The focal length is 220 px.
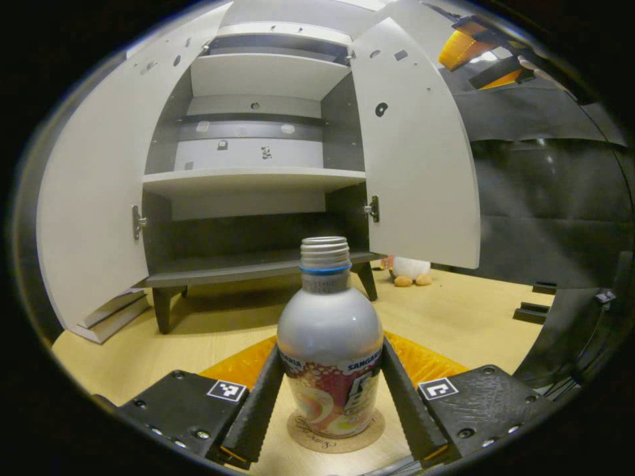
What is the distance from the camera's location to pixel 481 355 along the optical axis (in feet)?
0.67

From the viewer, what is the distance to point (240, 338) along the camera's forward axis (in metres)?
0.34

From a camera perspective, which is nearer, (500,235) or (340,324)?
(340,324)

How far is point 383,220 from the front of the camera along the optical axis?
407 millimetres

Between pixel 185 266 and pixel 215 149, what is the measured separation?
0.41m

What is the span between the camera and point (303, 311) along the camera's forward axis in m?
0.10

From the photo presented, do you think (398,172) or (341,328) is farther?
(398,172)

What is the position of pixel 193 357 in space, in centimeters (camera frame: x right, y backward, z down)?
(-21.8, -26.0, 22.8)

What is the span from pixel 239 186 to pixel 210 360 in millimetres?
400

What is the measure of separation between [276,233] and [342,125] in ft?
1.37

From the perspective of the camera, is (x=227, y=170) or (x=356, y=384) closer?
(x=356, y=384)

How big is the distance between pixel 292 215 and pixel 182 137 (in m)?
0.48

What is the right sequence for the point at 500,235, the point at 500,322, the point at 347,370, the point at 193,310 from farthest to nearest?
the point at 500,235 > the point at 193,310 > the point at 500,322 > the point at 347,370

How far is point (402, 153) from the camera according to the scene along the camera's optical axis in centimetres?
33.3

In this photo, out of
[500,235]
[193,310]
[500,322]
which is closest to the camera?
[500,322]

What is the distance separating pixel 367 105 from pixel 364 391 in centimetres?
55.5

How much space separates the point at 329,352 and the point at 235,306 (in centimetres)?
47.4

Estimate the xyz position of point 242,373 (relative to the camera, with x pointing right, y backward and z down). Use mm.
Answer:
(-43, -88, 84)

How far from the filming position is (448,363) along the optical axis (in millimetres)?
80

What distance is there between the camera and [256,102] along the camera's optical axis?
0.58 meters

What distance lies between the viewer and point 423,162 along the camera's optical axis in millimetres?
293

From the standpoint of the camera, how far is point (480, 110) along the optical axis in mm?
631

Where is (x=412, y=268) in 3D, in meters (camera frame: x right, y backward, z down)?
(0.273, -0.560, 0.101)
